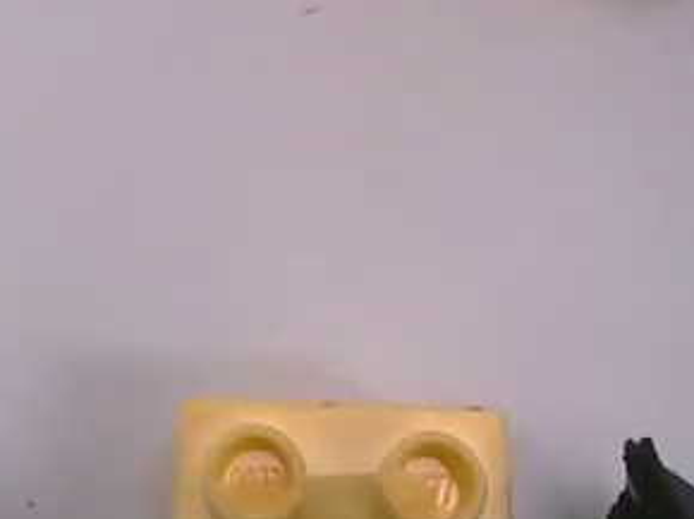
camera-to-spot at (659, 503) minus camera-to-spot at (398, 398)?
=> -0.028 metres
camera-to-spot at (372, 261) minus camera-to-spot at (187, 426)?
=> 0.027 metres
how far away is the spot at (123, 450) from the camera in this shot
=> 0.110 metres
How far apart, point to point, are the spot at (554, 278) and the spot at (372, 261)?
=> 0.023 metres
